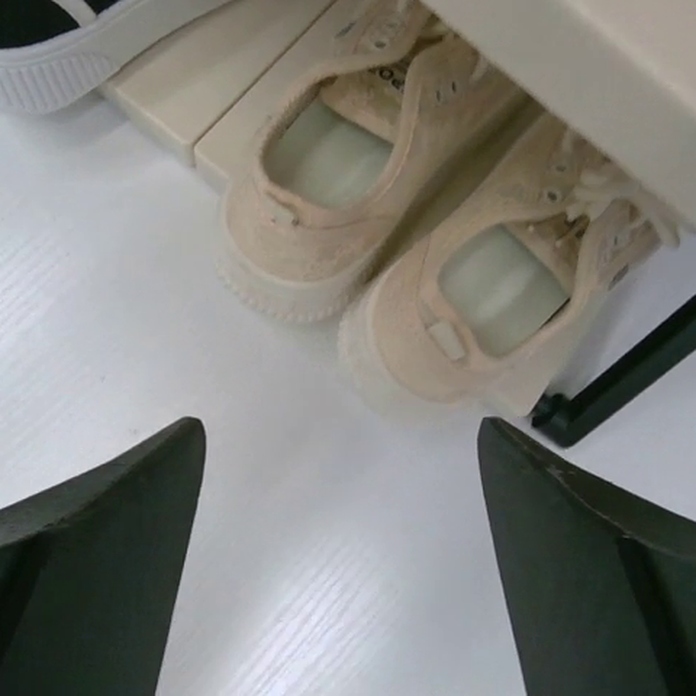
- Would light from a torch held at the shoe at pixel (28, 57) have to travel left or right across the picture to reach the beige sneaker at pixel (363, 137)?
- right
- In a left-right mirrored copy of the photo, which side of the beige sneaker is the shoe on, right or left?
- right
